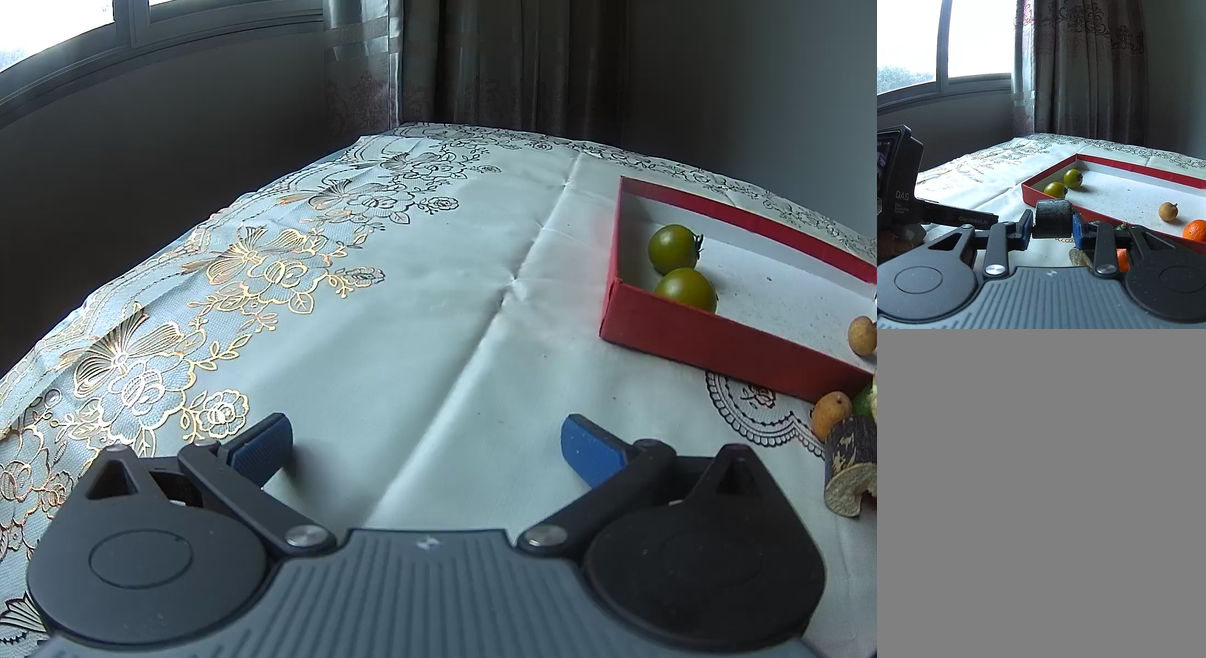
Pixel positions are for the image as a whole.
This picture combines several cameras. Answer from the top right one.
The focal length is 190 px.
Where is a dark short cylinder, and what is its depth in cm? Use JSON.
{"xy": [1053, 218], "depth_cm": 12.2}
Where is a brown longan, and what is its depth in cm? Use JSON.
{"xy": [1168, 211], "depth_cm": 23.1}
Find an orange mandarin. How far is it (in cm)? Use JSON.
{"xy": [1198, 231], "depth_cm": 16.0}
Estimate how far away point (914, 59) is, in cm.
64.2
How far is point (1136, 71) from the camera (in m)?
1.070
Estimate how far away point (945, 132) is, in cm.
80.5
